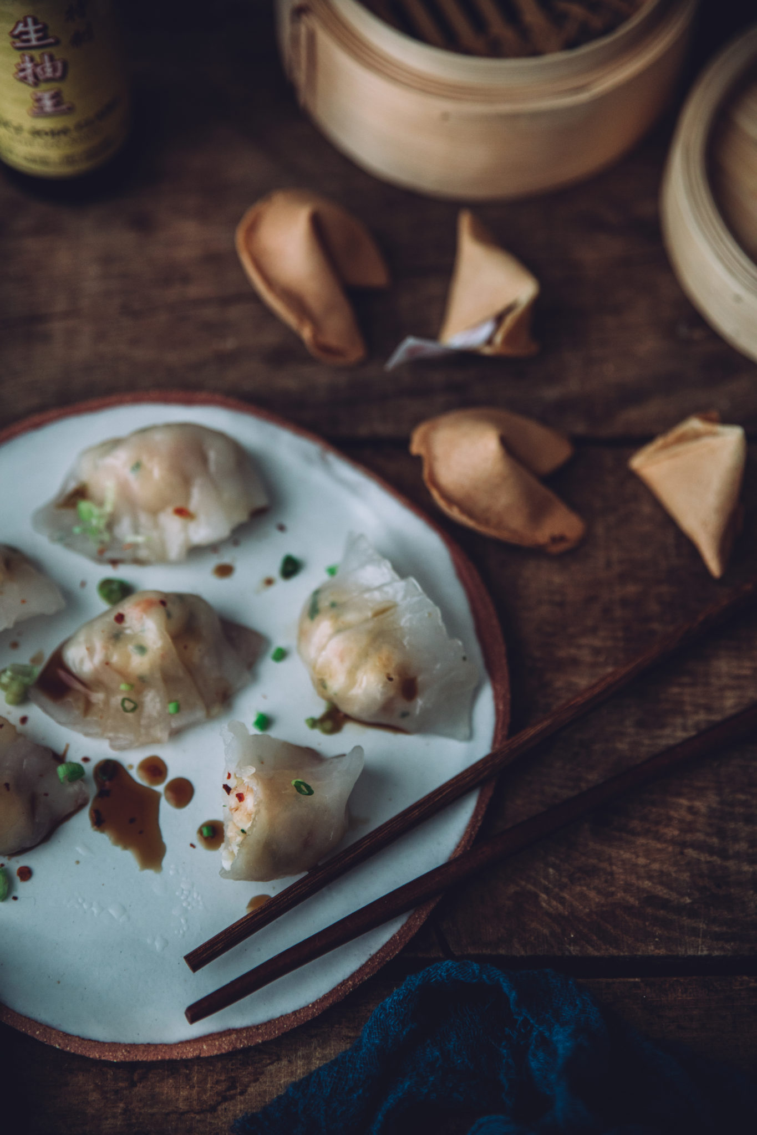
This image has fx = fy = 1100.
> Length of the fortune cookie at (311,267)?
Roughly 74mm.
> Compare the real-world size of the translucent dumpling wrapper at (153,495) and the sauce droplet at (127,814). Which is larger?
The translucent dumpling wrapper.
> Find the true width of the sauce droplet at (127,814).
Roughly 24mm.
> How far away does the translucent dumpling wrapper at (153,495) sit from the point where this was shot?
Roughly 397mm.
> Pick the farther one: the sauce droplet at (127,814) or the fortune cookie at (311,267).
The fortune cookie.
